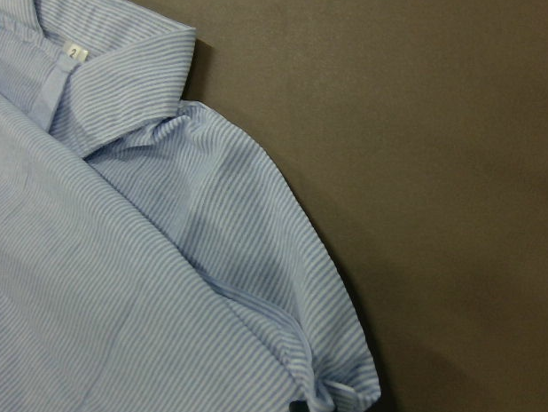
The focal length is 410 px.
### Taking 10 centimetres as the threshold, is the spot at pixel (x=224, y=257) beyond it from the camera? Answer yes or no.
yes

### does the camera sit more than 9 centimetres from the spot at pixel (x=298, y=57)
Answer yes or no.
yes

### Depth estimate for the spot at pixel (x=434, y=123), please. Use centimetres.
16.9 centimetres

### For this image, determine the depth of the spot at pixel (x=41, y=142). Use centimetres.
23.3 centimetres

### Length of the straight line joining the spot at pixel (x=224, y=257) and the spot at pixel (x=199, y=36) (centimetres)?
12.0 centimetres

